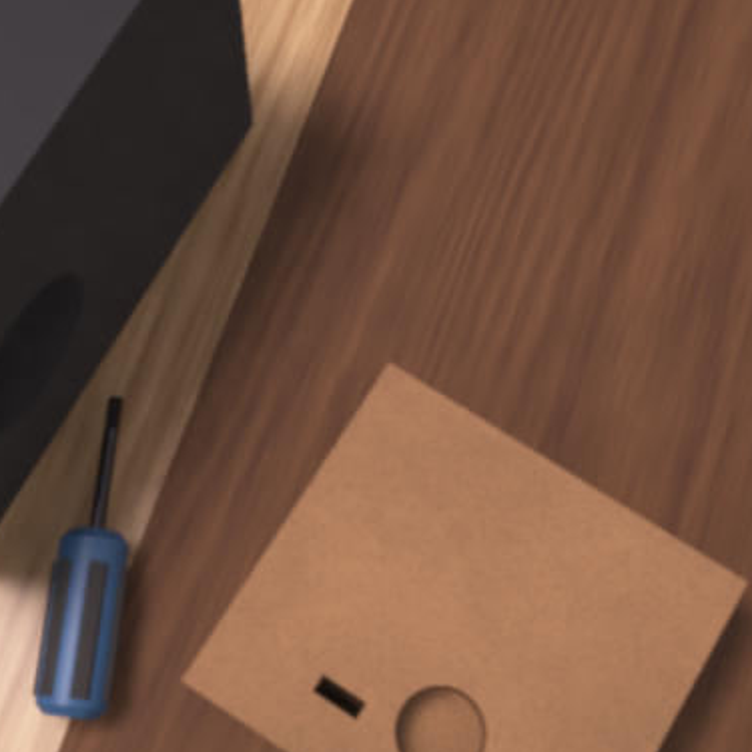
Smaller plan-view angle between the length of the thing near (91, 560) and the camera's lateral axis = 85 degrees
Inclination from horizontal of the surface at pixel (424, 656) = 0 degrees
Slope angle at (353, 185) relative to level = 0 degrees
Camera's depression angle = 74 degrees
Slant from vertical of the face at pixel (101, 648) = 37 degrees
